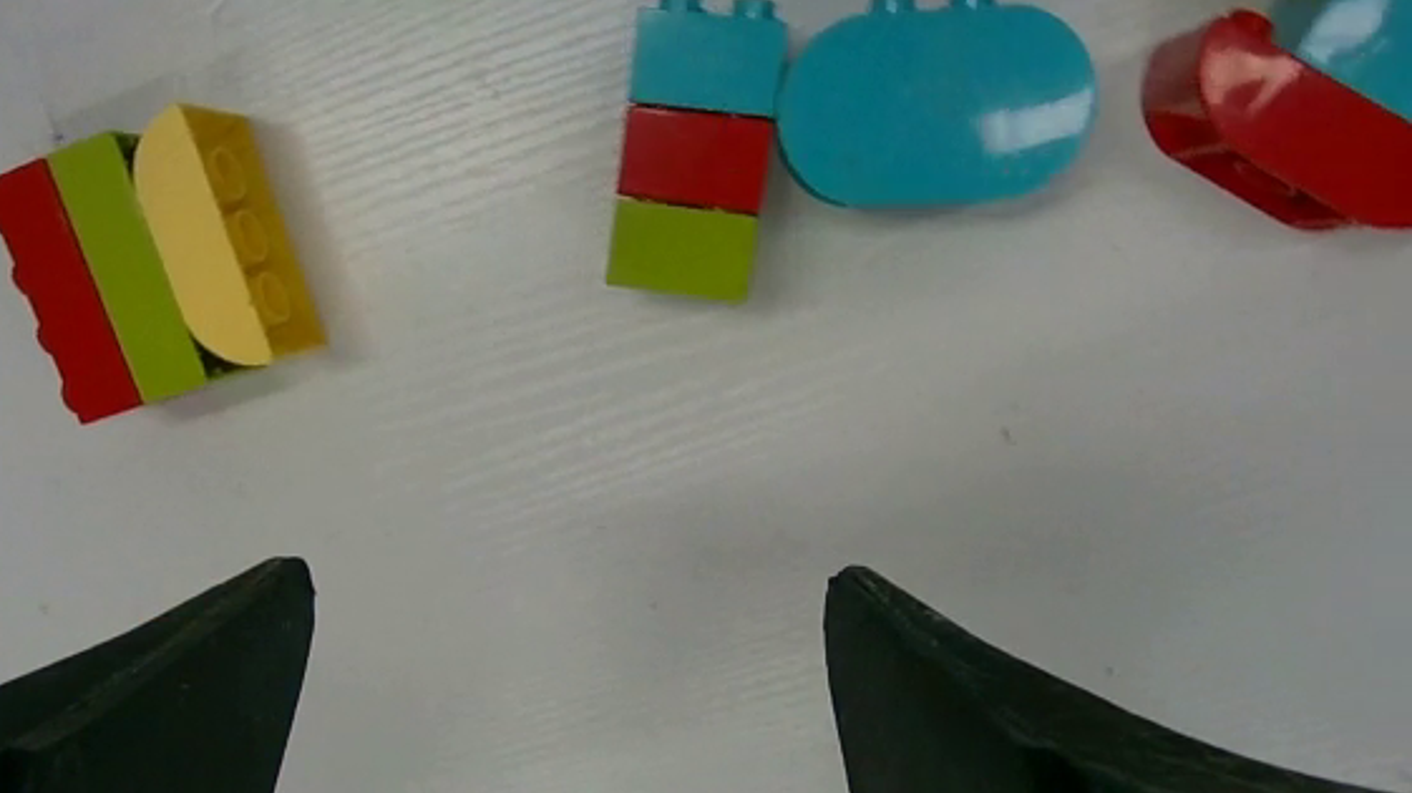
**In the real world, how long is the small cyan block located at <698, 59> in inches? Return JSON.**
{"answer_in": 1.3}

**Give me the width of the small cyan block located at <698, 59>, please. (Unit: inches) Return JSON.**
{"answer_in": 0.8}

**Compute the depth of the lime green lego located at <89, 167> in camera coordinates. (Unit: inches) Return JSON.**
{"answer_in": 9.1}

**What's the actual width across the lime green brick located at <693, 253> in inches? Return JSON.**
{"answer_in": 0.7}

**So how far away from us is the small cyan block located at <698, 59> in this picture in inches? Return JSON.**
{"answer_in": 8.1}

**How much does the lime green brick located at <693, 253> measure along its longest side in inches? Return JSON.**
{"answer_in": 1.2}

